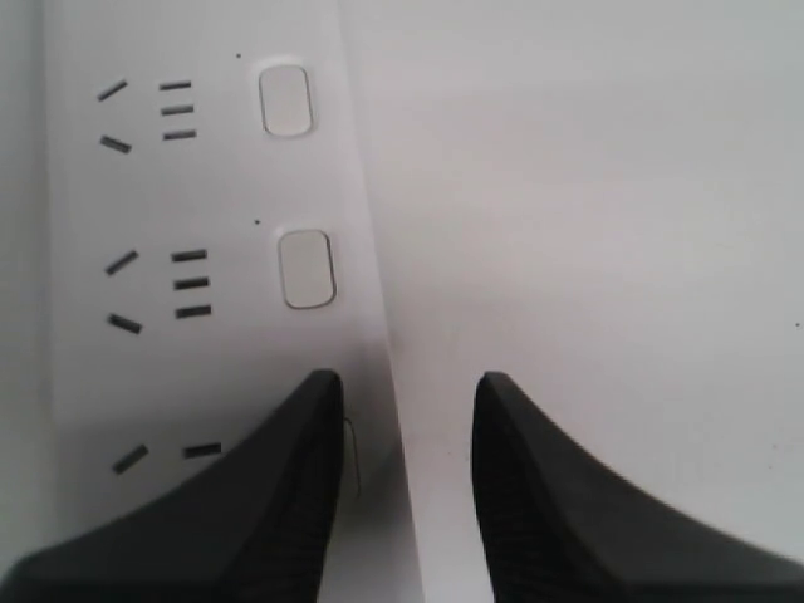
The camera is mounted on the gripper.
sideways alignment to the switches at (352, 455): left by 1.2 cm
forward distance from the jaw tips along the approach axis to the switches at (352, 455): 1.1 cm
